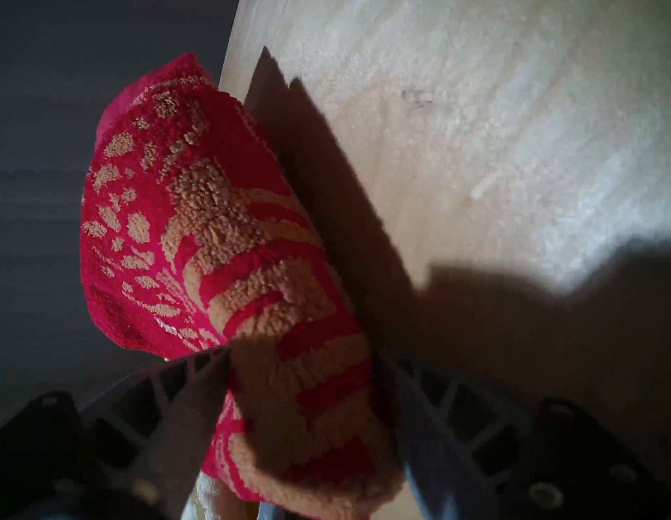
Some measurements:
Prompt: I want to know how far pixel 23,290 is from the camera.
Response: 101.2 cm.

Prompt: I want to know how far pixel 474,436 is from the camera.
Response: 6.9 cm.

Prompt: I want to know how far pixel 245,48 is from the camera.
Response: 19.8 cm.

